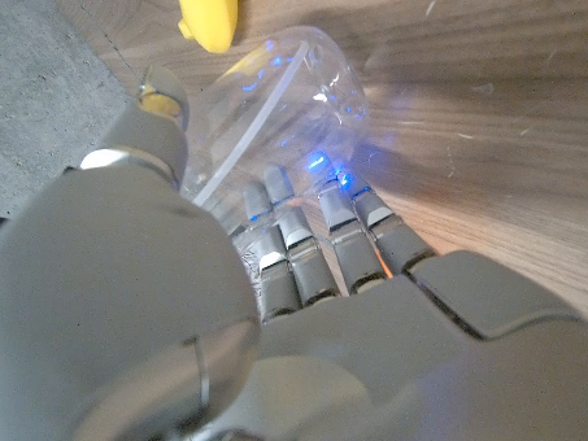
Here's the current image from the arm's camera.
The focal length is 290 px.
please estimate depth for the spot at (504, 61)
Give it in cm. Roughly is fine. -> It's 10 cm away.
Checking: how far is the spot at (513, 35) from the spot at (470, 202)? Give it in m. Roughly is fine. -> Looks like 0.08 m.
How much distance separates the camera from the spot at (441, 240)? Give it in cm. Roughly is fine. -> It's about 20 cm away.
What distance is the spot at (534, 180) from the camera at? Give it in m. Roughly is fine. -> Depth: 0.12 m.
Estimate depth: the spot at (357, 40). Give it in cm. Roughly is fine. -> The spot at (357, 40) sits about 14 cm away.
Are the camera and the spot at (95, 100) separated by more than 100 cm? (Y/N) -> N
